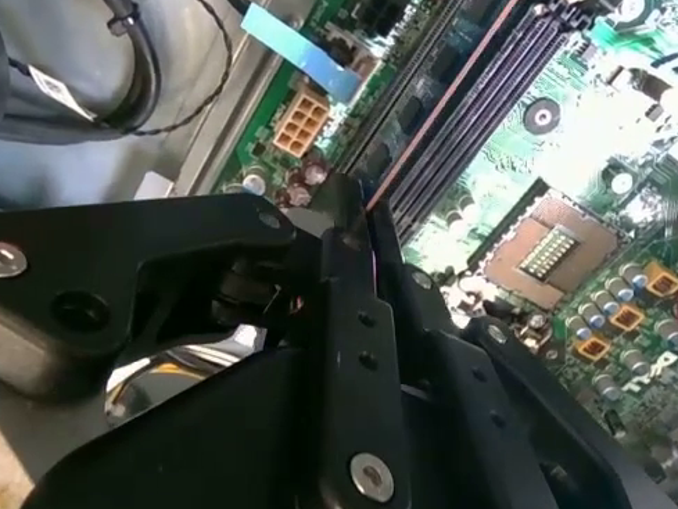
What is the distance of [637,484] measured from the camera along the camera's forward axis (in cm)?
8.8

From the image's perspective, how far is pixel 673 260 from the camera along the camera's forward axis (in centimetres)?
20.9

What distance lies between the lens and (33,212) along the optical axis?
7.9cm

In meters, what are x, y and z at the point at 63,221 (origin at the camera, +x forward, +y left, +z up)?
(0.081, 0.041, 0.005)

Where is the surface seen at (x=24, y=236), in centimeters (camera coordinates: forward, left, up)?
(7.4, 4.3, 0.2)

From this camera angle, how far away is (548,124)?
0.178 metres

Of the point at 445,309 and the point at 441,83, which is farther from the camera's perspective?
the point at 441,83

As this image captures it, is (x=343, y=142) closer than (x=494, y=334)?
No

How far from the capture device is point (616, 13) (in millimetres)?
159

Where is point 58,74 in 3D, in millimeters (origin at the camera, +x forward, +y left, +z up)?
(178, 93, 60)

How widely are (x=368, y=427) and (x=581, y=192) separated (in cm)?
15.3

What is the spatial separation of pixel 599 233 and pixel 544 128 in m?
0.048

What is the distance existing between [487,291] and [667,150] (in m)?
0.079

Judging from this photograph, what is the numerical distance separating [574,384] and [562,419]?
0.532 ft

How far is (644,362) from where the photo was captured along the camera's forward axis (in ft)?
0.742

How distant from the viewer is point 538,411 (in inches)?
3.92

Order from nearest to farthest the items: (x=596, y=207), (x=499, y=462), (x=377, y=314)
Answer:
1. (x=499, y=462)
2. (x=377, y=314)
3. (x=596, y=207)

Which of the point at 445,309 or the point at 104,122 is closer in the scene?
the point at 445,309

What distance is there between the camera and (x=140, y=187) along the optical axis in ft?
0.619

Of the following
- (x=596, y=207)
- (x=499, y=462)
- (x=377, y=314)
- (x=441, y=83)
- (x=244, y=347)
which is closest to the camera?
(x=499, y=462)

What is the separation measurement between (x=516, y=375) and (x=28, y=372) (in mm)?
81

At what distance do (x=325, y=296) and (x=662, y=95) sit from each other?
0.467 ft

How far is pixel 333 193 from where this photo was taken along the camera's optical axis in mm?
146
